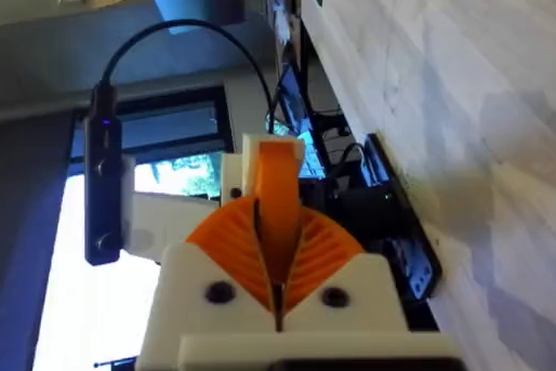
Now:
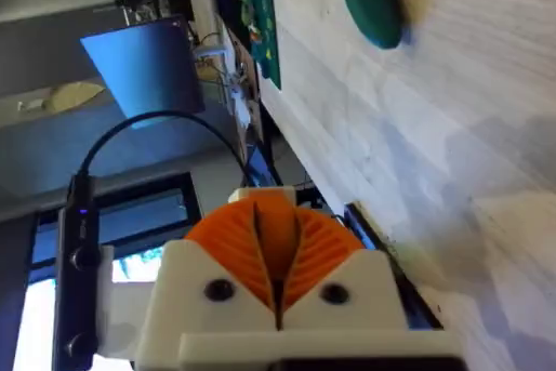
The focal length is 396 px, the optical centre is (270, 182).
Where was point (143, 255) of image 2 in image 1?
[173, 163]
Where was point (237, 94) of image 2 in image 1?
[279, 6]
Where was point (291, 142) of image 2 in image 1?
[325, 64]
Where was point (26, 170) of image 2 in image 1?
[65, 66]
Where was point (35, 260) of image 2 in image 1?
[73, 154]
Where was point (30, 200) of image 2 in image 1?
[69, 96]
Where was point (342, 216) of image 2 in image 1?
[362, 145]
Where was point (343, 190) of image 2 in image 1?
[368, 120]
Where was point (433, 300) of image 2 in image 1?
[433, 234]
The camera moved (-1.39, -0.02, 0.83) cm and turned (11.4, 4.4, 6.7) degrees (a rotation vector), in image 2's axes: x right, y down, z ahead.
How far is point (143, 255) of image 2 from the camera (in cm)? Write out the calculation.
Same point in image 1: (173, 163)
Lens distortion: small
Corrected for the turn = (173, 163) rotated by (-11.4, -4.4, -6.7) degrees = (142, 256)
Parallax in x = 142 - 143 = -1 px, too small to triangulate
Depth ≈ 334.8 cm
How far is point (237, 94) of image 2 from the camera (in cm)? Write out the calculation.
Same point in image 1: (279, 6)
Lens distortion: small
Corrected for the turn = (279, 6) rotated by (-11.4, -4.4, -6.7) degrees = (234, 95)
Parallax in x = 234 - 237 = -3 px, too small to triangulate
Depth ≈ 173.2 cm
